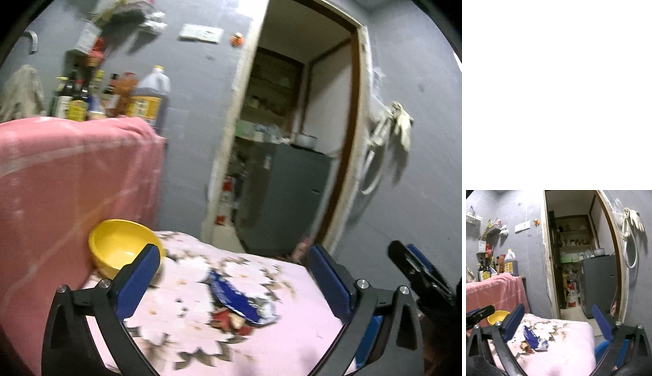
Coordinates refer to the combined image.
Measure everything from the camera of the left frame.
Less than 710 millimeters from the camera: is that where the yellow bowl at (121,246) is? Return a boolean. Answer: True
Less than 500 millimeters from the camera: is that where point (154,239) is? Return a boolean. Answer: True
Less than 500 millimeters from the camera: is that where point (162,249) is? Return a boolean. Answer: True
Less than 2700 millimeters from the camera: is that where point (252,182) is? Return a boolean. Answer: True
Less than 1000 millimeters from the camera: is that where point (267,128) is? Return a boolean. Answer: False
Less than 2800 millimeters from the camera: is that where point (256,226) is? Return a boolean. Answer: True
